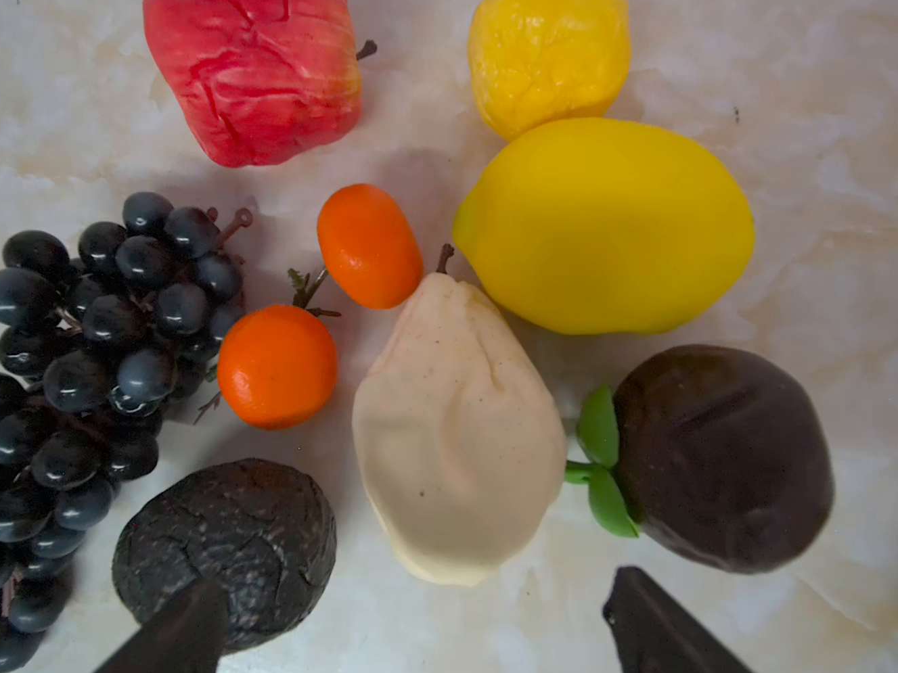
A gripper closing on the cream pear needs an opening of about 0.058 metres.
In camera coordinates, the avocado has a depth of 0.130 metres.
